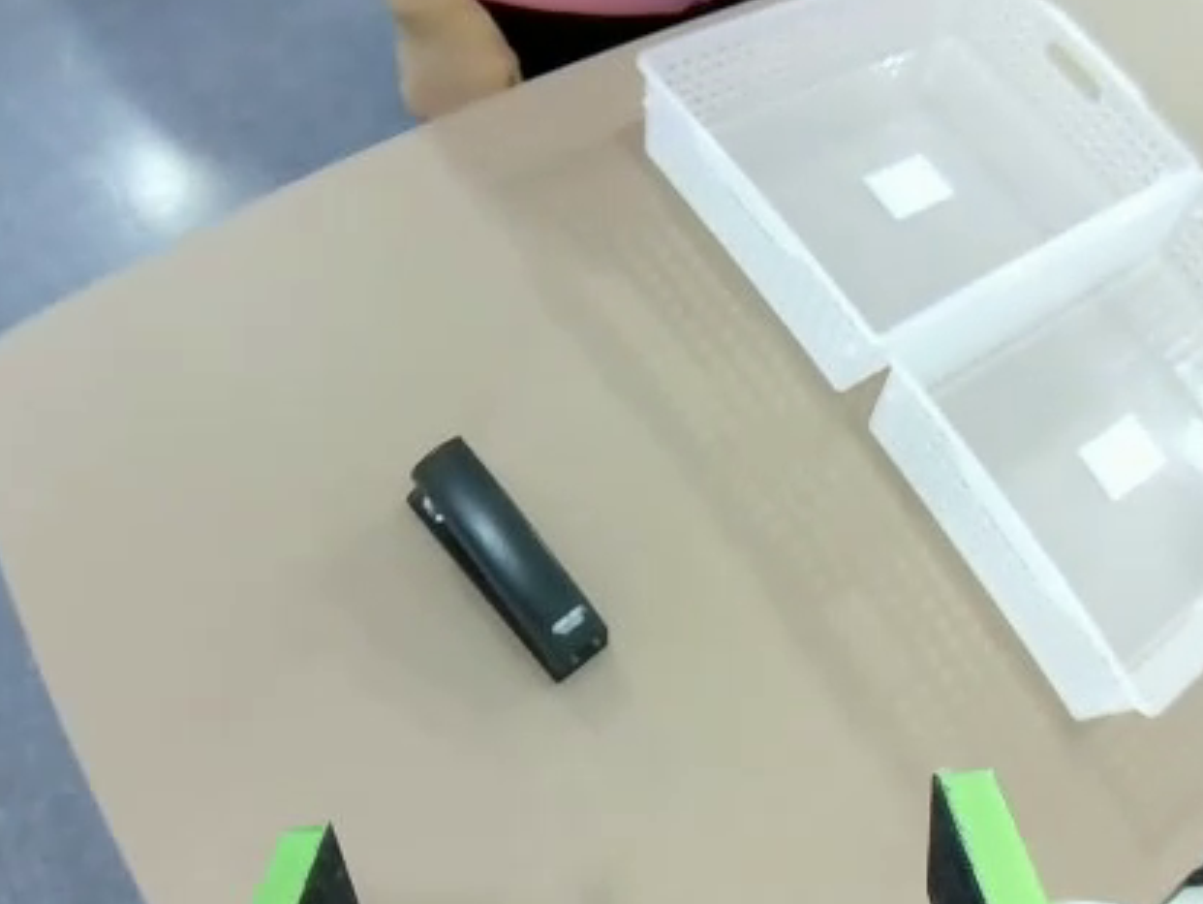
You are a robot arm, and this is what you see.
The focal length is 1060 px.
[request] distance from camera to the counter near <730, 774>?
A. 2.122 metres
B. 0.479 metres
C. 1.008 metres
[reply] B. 0.479 metres
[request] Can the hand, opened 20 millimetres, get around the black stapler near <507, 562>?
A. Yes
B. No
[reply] B. No
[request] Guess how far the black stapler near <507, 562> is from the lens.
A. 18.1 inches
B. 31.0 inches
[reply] A. 18.1 inches
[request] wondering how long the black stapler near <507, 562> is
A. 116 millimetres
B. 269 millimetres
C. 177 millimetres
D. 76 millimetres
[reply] A. 116 millimetres
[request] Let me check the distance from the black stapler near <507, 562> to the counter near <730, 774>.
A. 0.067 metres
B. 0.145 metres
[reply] B. 0.145 metres
